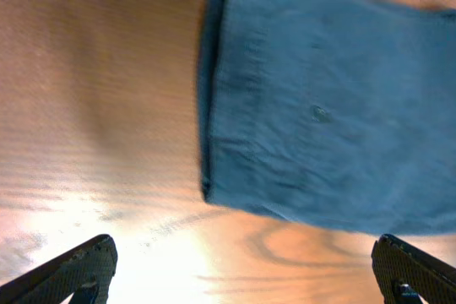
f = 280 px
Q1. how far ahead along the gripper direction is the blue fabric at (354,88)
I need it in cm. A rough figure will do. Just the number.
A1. 25

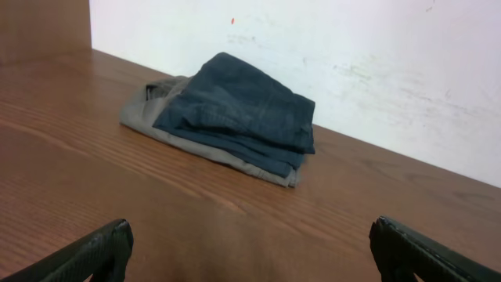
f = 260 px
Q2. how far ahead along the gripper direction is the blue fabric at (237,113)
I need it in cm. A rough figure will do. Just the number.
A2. 30

